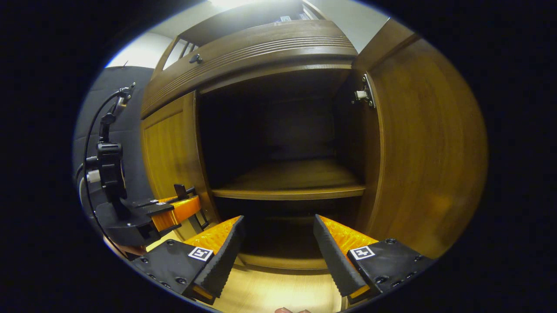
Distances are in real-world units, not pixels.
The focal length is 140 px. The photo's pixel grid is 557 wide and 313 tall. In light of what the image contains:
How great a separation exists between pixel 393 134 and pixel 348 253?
5.41 inches

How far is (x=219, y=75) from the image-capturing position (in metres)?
0.184

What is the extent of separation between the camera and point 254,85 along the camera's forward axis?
235 mm

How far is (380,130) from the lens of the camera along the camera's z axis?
134 millimetres

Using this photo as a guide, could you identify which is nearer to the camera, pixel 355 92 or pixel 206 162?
pixel 355 92

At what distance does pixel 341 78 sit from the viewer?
208mm

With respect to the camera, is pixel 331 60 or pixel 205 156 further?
pixel 205 156

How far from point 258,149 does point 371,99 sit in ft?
1.594

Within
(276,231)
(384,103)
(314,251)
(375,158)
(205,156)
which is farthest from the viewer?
(276,231)

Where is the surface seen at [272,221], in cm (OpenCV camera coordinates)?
(-2.9, 30.1, 54.6)

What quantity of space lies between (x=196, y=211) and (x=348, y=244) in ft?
0.823

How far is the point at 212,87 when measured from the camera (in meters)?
0.199

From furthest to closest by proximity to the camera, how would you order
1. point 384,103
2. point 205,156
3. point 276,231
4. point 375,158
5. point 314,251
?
point 276,231 → point 314,251 → point 205,156 → point 375,158 → point 384,103

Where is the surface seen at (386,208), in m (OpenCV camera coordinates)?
(0.136, 0.071, 0.129)

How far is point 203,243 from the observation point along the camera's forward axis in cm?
7.8

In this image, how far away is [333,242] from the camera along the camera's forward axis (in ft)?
0.275

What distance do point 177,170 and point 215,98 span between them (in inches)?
7.60

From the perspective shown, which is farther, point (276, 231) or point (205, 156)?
point (276, 231)

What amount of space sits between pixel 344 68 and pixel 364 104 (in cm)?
7.8

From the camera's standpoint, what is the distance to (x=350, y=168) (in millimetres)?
291

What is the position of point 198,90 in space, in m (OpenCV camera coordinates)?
(-0.153, -0.150, 0.200)

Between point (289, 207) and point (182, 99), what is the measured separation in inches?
23.75

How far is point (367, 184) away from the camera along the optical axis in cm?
18.3
